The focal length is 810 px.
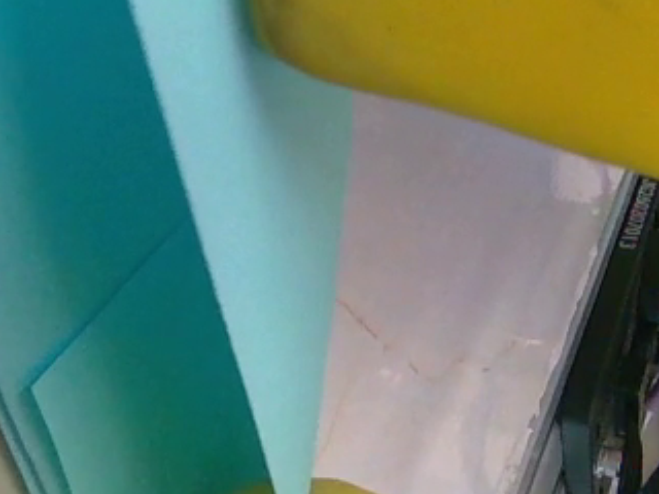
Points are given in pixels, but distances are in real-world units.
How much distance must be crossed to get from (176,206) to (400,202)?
5.9cm

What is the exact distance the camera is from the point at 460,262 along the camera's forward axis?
159 mm

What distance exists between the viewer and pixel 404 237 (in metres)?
0.13

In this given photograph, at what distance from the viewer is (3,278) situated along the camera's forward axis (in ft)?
0.20

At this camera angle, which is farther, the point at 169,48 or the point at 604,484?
the point at 604,484

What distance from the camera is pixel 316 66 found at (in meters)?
0.05

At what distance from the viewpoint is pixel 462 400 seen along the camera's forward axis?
0.564 ft

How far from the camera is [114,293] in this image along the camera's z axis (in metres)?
0.07

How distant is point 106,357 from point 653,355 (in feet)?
0.94

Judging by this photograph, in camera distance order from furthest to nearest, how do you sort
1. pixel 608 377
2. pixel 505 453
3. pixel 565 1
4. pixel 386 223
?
pixel 608 377 → pixel 505 453 → pixel 386 223 → pixel 565 1

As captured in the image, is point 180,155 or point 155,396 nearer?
point 180,155

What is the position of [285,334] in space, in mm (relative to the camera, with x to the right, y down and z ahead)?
(-4, 7, 65)

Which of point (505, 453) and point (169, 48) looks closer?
point (169, 48)

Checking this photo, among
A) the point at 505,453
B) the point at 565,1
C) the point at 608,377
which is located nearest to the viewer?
the point at 565,1

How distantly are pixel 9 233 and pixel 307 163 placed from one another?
0.079ft

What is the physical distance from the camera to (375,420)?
134 millimetres

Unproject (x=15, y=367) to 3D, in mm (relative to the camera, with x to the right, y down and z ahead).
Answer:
(-25, 10, 65)

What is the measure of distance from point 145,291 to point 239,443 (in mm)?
25

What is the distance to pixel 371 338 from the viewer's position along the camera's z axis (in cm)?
12.9

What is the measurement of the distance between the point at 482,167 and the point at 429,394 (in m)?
0.05

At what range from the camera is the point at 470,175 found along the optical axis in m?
0.16

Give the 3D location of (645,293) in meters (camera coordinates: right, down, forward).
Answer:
(0.119, 0.017, 0.314)
